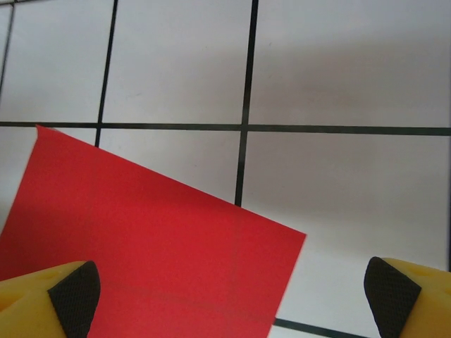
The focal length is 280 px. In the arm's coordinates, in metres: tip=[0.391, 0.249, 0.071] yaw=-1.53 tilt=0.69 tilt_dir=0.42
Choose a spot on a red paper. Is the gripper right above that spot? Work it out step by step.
Red paper: at (193, 265)
Going straight down, the gripper lands at: (262, 254)
Offset right in the picture ≈ -0.039 m
Offset up in the picture ≈ -0.007 m
Picture right, in the arm's axes = (cos(yaw), sin(yaw)) = (cos(-1.53), sin(-1.53)) = (0.041, -0.999)
Picture up, in the arm's axes = (-sin(yaw), cos(yaw)) = (0.999, 0.041)
Move = offset right * picture right + offset up * picture up = -0.039 * (0.041, -0.999) + (-0.007) * (0.999, 0.041) = (-0.009, 0.039) m
Target = tip + move = (0.391, 0.249) + (-0.009, 0.039) = (0.382, 0.288) m
Distance to move = sqrt((-0.009)^2 + 0.039^2) = 0.040 m
Lined up (within 0.02 m)? 0.040 >= 0.02, so no
